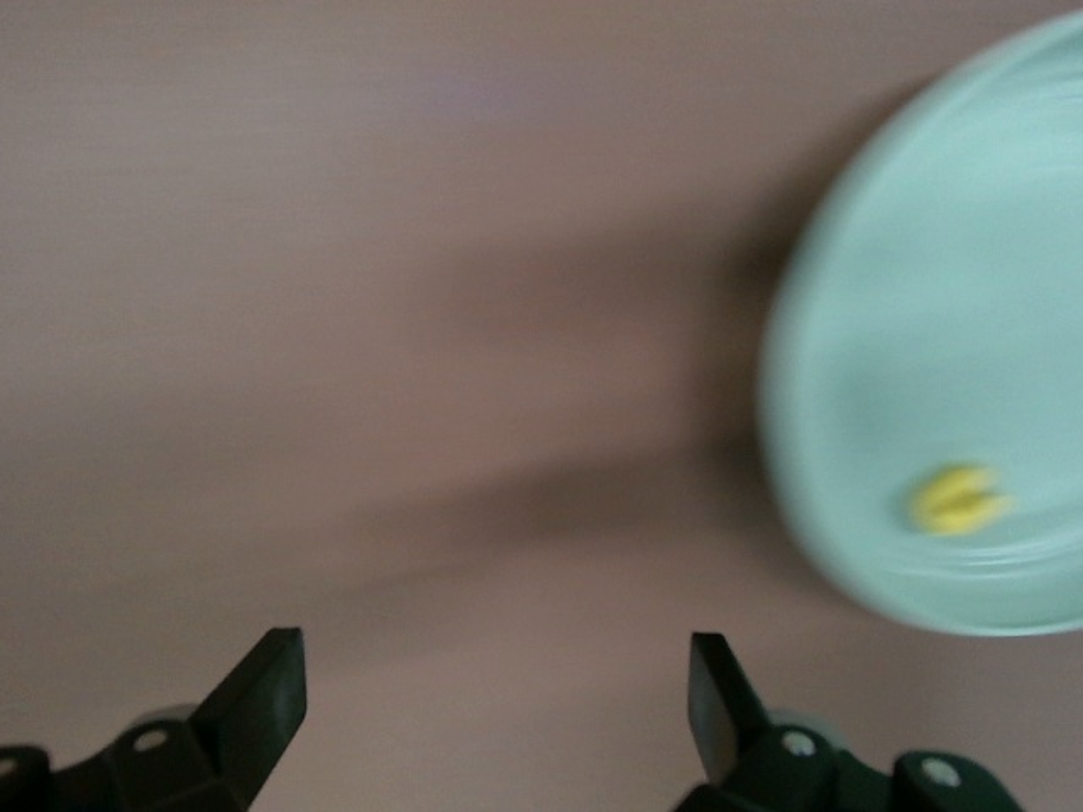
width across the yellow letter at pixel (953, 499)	3.1 cm
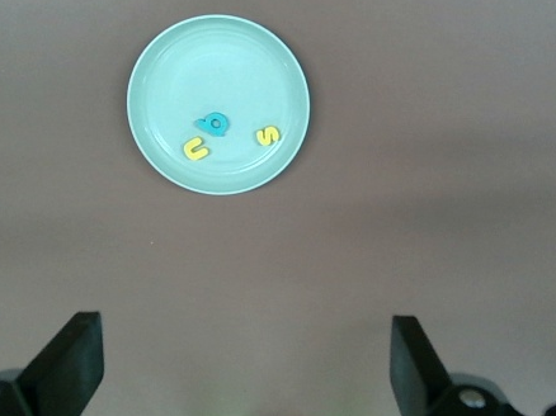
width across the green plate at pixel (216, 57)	20.0 cm
